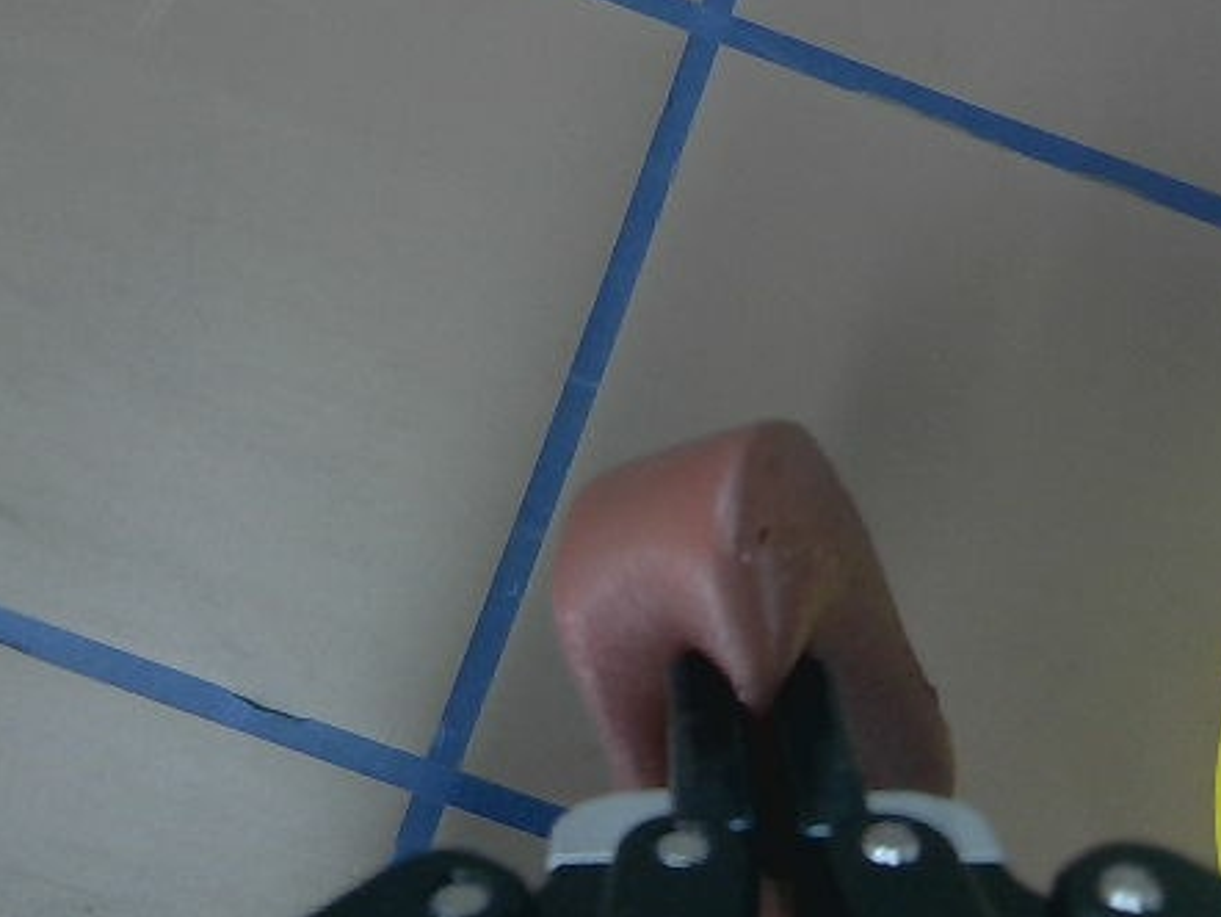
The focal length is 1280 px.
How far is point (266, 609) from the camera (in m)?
0.370
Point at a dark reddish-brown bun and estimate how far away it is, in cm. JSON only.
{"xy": [736, 556], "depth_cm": 14.6}
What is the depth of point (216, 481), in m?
0.373
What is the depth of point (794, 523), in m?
0.153
